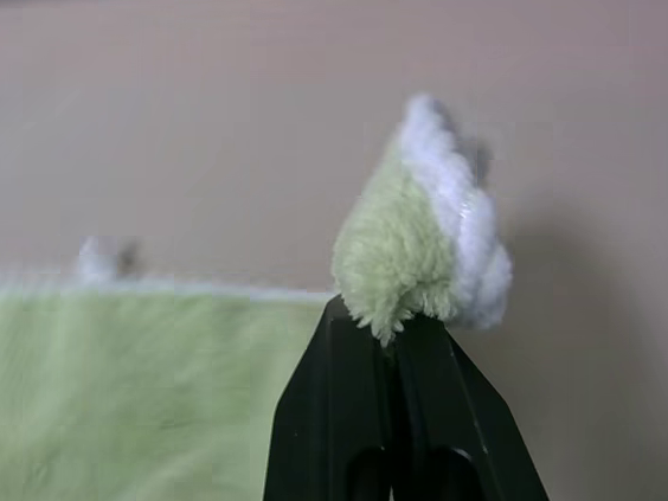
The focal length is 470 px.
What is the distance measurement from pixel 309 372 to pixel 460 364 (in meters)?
0.022

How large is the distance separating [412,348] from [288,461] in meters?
0.023

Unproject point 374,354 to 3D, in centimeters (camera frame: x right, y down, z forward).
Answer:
(0.6, 1.5, 6.9)

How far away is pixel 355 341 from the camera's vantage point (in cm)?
6.9

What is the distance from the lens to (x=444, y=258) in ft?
0.253

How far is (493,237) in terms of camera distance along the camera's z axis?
78 millimetres

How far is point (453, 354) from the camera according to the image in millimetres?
69

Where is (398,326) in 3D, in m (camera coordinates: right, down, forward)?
(0.010, 0.012, 0.071)

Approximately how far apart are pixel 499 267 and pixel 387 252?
0.061ft

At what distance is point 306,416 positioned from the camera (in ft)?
0.208

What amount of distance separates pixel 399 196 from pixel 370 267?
0.018 meters

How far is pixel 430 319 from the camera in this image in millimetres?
72

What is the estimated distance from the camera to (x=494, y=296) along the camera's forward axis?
0.257 ft

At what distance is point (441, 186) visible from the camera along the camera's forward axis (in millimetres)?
85

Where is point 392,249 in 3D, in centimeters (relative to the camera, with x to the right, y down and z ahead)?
(1.0, 0.0, 7.8)

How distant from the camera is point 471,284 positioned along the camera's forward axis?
0.251 feet

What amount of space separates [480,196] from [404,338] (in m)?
0.029

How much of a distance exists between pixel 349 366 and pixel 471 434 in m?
0.018
